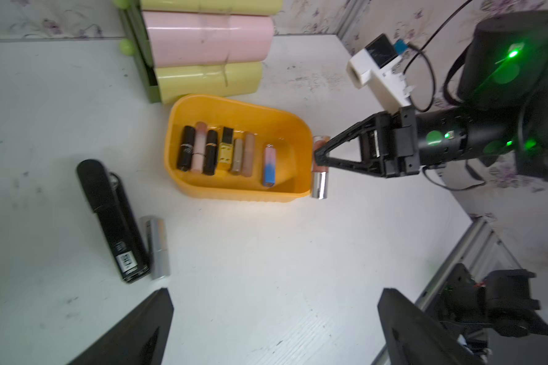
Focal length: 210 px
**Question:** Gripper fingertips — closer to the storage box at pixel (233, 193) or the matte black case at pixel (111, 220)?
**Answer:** the storage box

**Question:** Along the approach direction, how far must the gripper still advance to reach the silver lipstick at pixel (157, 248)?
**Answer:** 14.7 cm

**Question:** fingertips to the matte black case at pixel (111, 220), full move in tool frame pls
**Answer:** 20.4 cm left, then 6.3 cm down, then 14.0 cm forward

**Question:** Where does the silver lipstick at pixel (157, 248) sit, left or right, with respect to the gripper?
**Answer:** left

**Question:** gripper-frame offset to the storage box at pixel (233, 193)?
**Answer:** 7.1 cm left, then 6.1 cm down, then 20.0 cm forward

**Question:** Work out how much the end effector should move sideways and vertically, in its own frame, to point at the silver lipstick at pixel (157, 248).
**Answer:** 16.6 cm left, then 11.0 cm down

